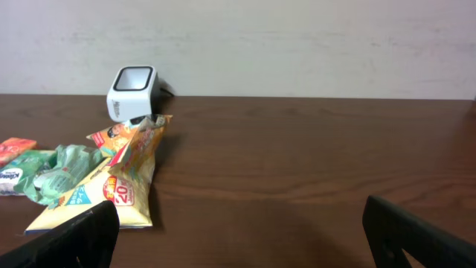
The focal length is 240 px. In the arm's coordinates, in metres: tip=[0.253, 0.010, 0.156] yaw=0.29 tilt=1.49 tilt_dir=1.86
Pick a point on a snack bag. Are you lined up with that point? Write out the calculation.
Snack bag: at (122, 182)
Spot straight below the gripper: below the image
Error right in the image ≈ -0.130 m
Error up in the image ≈ 0.139 m
Image right, in the arm's axes = (cos(yaw), sin(yaw)) = (cos(0.29), sin(0.29)) = (0.958, 0.286)
Image up, in the arm's axes = (-sin(yaw), cos(yaw)) = (-0.286, 0.958)
Move = error right × image right + error up × image up = -0.130 × (0.958, 0.286) + 0.139 × (-0.286, 0.958) = (-0.164, 0.096) m
Goal = tip + move = (0.253, 0.010) + (-0.164, 0.096) = (0.089, 0.106) m
Distance to move = √((-0.164)² + 0.096²) = 0.190 m
Lined up (within 0.02 m)? 0.190 ≥ 0.02, so no
